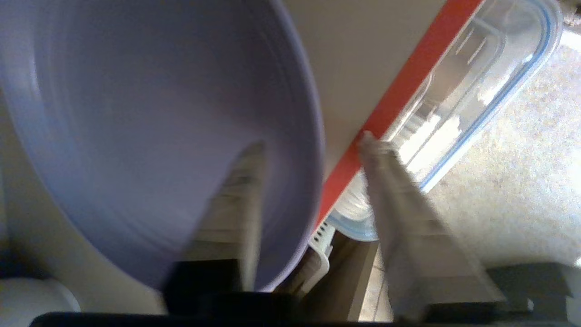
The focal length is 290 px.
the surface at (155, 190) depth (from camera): 176 millimeters
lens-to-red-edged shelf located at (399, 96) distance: 110 millimeters
